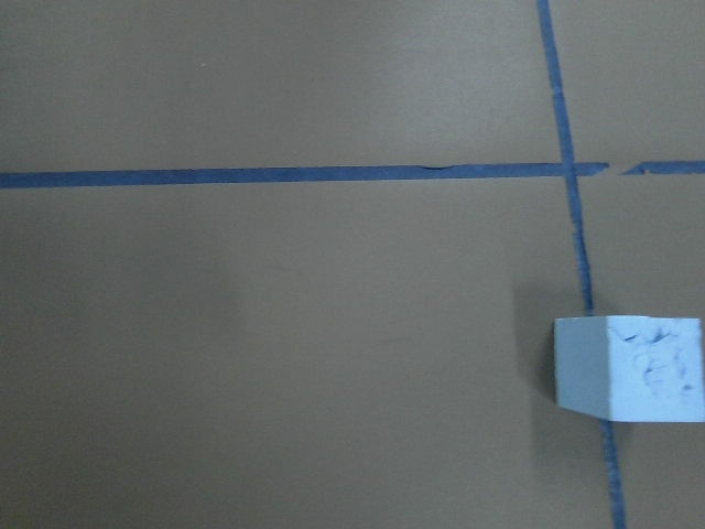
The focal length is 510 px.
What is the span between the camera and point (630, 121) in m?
0.386

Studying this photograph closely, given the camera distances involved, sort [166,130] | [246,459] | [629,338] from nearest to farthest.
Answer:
[629,338], [246,459], [166,130]

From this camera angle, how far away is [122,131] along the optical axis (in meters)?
0.338

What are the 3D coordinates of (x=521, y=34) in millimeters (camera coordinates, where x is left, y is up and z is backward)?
(-127, 175, -385)

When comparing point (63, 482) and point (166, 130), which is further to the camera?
point (166, 130)

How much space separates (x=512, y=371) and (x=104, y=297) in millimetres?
271

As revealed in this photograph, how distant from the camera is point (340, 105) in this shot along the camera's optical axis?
36.0 cm

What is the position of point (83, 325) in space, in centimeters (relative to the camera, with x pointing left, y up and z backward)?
(16.8, -3.6, -31.8)

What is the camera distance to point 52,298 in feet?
1.045

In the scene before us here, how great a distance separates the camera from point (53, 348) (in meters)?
0.314

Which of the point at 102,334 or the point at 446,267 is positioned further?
the point at 446,267

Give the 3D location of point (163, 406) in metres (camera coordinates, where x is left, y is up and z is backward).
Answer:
(0.117, -0.086, -0.318)

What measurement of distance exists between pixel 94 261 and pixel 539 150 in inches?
12.37

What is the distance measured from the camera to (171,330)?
32.5 centimetres

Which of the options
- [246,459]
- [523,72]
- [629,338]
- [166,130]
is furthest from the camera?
[523,72]

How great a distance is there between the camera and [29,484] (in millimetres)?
302

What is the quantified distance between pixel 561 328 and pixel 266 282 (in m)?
0.199

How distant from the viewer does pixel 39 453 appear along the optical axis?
30.5cm

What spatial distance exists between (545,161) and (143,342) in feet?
0.993

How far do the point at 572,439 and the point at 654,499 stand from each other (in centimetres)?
7.1

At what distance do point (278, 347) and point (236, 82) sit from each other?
0.602ft

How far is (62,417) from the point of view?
310 millimetres
